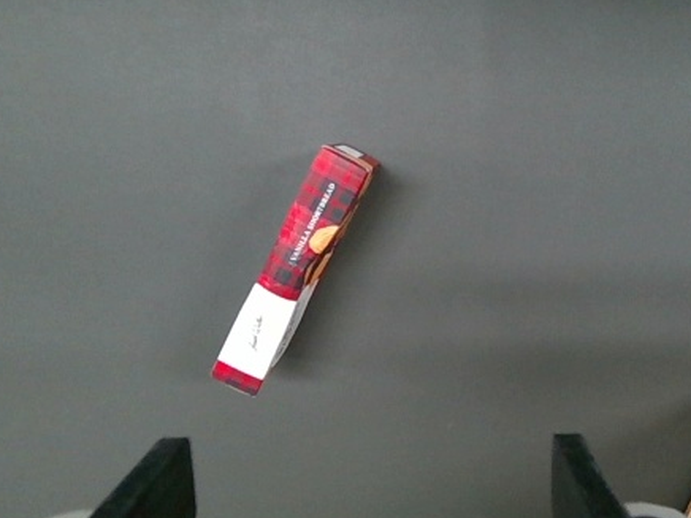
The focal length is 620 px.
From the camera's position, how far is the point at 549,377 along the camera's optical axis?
0.573 m

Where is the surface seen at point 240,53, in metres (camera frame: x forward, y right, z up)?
(0.545, -0.091, 0.180)

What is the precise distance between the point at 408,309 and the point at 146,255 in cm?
24.6

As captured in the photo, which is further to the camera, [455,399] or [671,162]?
[455,399]

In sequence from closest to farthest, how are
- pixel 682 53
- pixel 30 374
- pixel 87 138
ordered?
1. pixel 682 53
2. pixel 87 138
3. pixel 30 374

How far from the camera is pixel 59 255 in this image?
0.594m

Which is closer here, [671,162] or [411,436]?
[671,162]

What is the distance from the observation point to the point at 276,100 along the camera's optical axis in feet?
1.802

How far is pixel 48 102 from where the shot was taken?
56.9cm

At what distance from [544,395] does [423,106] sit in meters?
0.295

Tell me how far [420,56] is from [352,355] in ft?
0.923

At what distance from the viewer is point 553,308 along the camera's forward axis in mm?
560

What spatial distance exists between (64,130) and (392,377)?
0.372m

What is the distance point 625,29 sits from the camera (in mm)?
510

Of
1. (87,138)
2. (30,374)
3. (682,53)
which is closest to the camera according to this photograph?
(682,53)

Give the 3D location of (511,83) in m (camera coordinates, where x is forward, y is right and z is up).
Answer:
(0.527, 0.147, 0.156)

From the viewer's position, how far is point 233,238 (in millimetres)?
576

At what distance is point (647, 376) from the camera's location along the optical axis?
56.4 centimetres

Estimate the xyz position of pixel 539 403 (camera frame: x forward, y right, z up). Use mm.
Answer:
(578, 187, -139)

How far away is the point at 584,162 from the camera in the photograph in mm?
534

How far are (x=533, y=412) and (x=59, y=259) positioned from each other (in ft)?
1.531

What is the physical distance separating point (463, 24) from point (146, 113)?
0.953ft

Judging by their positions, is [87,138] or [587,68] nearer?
[587,68]
